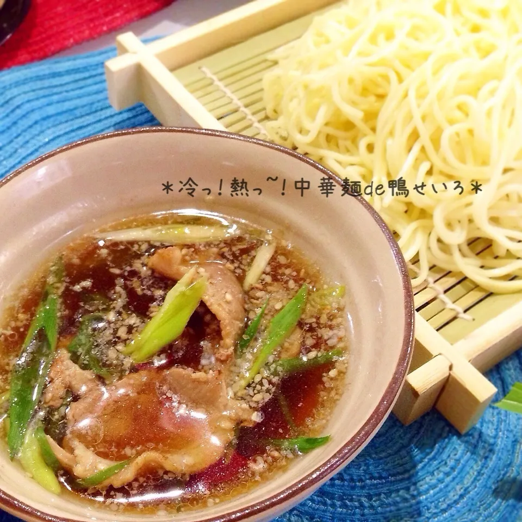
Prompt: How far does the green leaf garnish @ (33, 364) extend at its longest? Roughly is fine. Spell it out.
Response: six centimetres

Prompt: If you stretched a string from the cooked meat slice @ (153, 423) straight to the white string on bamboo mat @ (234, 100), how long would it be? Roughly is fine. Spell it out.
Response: seventeen centimetres

